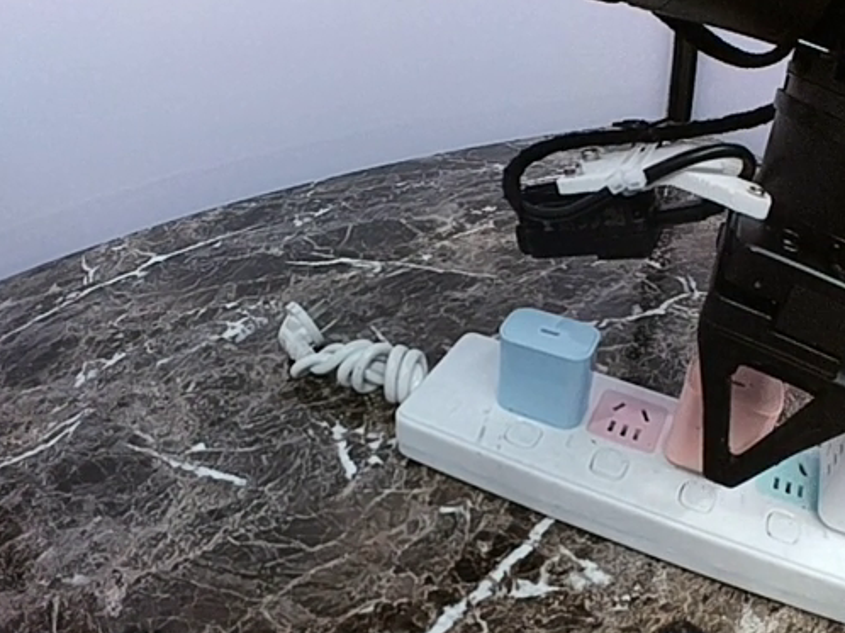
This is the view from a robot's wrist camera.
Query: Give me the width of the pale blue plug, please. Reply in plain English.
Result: The pale blue plug is approximately 4.1 centimetres in width.
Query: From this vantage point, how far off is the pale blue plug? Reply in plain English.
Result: The pale blue plug lies at roughly 24.0 centimetres from the camera.
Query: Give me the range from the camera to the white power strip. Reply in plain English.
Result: From the lens, the white power strip is about 19.6 centimetres away.
